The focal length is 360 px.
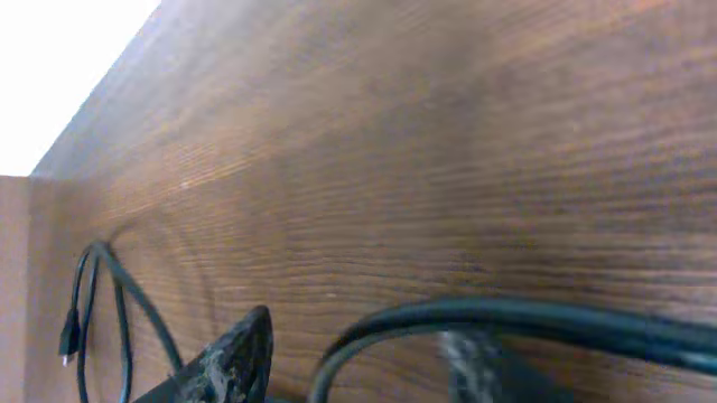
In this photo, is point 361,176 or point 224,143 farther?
point 224,143

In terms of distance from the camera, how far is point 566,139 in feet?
0.283

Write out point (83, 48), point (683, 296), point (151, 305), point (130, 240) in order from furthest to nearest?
point (83, 48)
point (130, 240)
point (151, 305)
point (683, 296)

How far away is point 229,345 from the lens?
0.072 metres

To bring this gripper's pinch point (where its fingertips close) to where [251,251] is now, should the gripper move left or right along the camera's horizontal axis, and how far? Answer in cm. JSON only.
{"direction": "left", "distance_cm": 4.9}

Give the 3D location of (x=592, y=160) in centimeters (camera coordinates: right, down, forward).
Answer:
(5.4, -0.9, 8.3)

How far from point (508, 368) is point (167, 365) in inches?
9.33

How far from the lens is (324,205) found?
0.141 meters

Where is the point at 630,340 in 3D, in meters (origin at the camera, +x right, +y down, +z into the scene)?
(0.058, 0.030, 0.075)

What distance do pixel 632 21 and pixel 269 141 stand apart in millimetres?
135

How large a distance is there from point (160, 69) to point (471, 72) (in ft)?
0.816

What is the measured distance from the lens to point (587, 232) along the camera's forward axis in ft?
0.271

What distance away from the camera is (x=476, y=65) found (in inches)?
4.03

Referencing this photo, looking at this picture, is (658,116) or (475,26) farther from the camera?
(475,26)

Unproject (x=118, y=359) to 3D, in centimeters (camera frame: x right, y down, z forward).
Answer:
(-19.8, 13.3, 30.0)

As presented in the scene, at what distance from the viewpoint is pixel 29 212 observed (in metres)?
0.682

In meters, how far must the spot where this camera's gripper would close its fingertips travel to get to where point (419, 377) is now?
0.031

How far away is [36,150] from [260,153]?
0.617 meters

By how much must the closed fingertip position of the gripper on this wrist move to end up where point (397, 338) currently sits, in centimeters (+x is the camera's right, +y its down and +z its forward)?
(1.3, 0.9, 2.0)

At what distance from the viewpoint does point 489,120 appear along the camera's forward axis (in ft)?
0.325

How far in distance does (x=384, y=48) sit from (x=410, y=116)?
0.028 meters

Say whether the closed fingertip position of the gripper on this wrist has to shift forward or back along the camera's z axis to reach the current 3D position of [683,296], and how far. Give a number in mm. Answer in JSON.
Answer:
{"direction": "back", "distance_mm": 24}

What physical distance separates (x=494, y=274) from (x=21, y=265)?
2.879ft

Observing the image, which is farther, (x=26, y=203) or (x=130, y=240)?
(x=26, y=203)

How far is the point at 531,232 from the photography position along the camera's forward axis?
0.090 metres

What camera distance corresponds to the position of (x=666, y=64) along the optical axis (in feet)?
0.245

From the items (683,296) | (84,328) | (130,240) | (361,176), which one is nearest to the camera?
(683,296)
